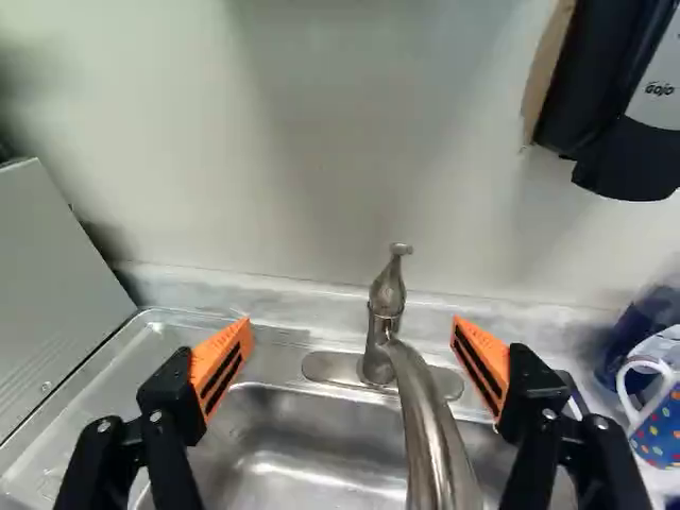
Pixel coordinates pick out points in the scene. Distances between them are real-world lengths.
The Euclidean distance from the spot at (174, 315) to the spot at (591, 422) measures 0.600 metres.
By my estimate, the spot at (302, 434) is 0.450 metres from the camera.
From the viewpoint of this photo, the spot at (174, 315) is 0.501 metres away.
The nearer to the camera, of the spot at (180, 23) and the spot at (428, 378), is the spot at (428, 378).
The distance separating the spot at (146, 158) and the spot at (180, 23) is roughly 0.188 metres.
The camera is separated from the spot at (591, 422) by 0.101 metres.
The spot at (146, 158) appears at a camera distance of 0.371 metres.
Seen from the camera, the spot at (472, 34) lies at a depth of 0.240 metres.
